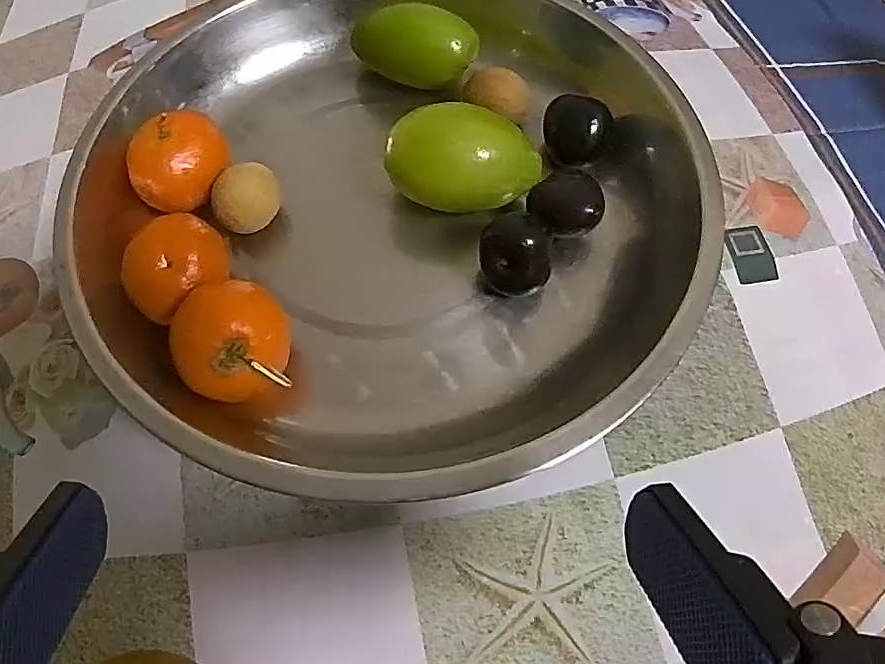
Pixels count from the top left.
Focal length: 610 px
The estimated length of the green fruit at (456, 158) is 2 inches.
The range from the camera to the small tan fruit at (244, 199) is 8 inches.
